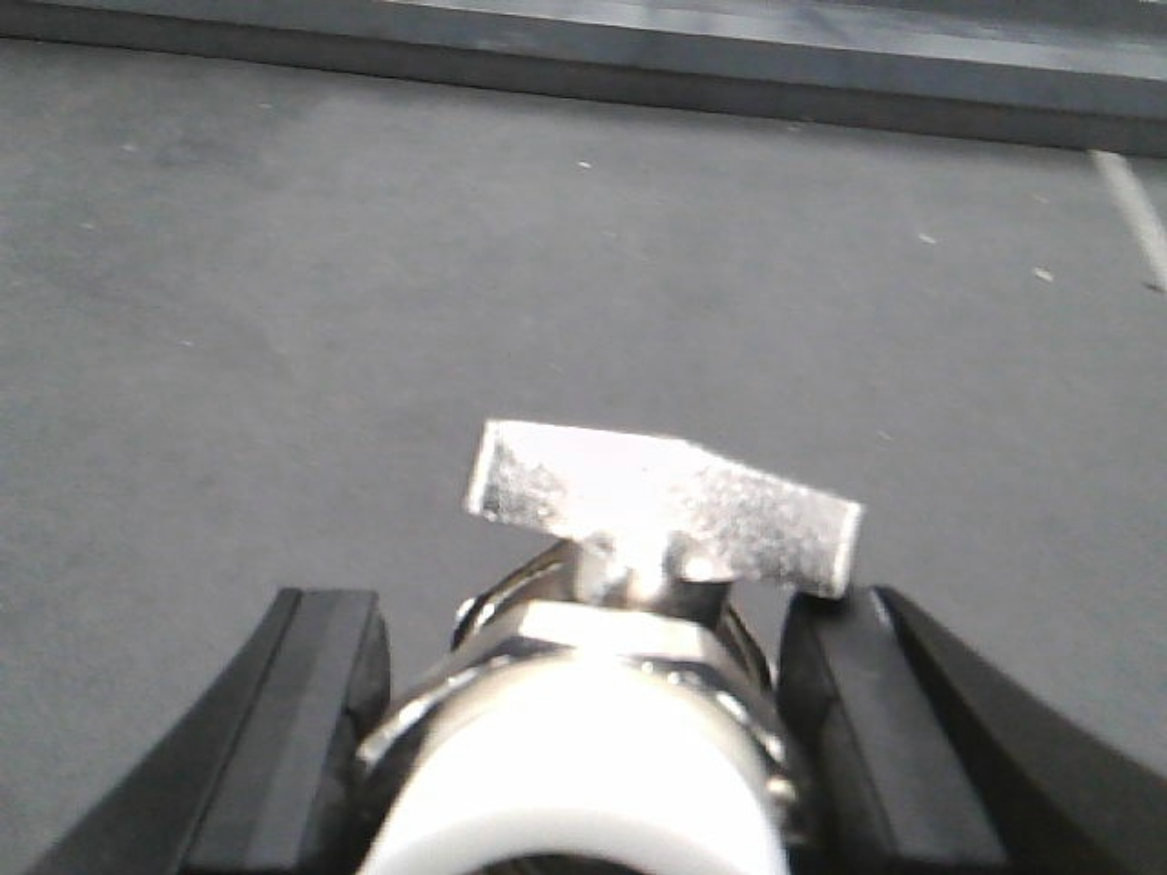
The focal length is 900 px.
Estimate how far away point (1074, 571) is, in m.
0.562
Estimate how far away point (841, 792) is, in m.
0.082
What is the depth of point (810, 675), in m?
0.095
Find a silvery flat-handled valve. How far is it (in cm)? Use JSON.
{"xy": [659, 511], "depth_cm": 10.3}
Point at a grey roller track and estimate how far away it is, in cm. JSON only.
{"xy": [281, 281], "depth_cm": 72.1}
